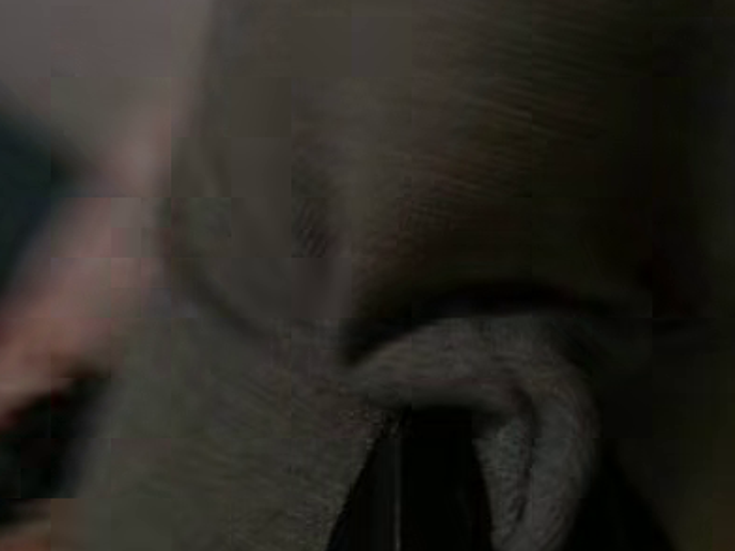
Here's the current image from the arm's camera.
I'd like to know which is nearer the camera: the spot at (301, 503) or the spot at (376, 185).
The spot at (376, 185)
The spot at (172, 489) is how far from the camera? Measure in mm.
Approximately 123mm
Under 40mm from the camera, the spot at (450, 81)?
No
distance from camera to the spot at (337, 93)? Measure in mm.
Approximately 80mm
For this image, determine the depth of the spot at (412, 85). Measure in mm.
Approximately 74mm
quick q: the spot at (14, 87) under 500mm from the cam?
No
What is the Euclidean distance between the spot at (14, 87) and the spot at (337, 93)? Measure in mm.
Approximately 961mm
